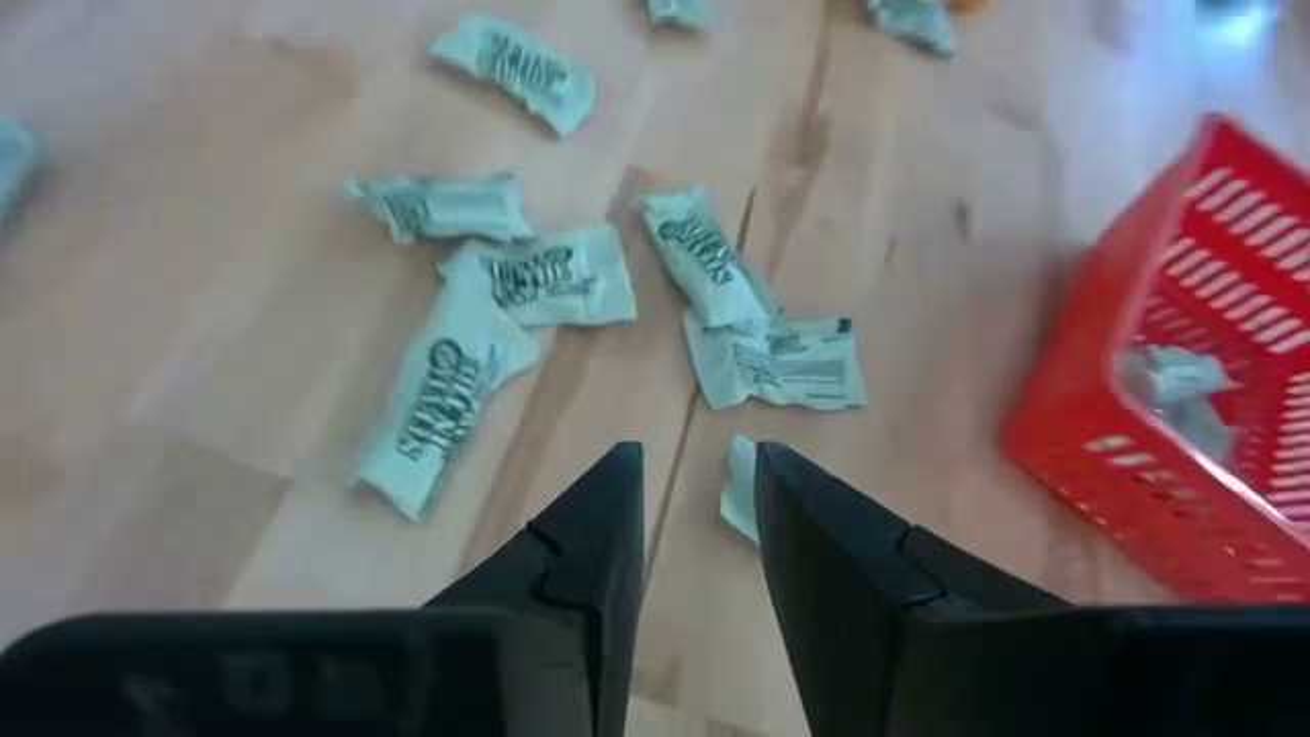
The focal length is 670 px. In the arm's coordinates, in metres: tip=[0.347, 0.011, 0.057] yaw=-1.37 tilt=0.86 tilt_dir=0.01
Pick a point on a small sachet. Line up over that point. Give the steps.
Small sachet: pixel (737, 492)
Where the gripper would land: (630, 561)
Offset right in the picture ≈ 0.030 m
Offset up in the picture ≈ 0.020 m
Picture right, in the arm's axes = (cos(yaw), sin(yaw)) = (cos(-1.37), sin(-1.37)) = (0.199, -0.980)
Picture up, in the arm's axes = (-sin(yaw), cos(yaw)) = (0.980, 0.199)
Move = offset right × picture right + offset up × picture up = 0.030 × (0.199, -0.980) + 0.020 × (0.980, 0.199) = (0.026, -0.025) m
Goal = tip + move = (0.347, 0.011) + (0.026, -0.025) = (0.373, -0.014) m
Length of the move = √(0.026² + (-0.025)²) = 0.036 m
Lined up before moving (within 0.02 m)? 0.036 ≥ 0.02, so no
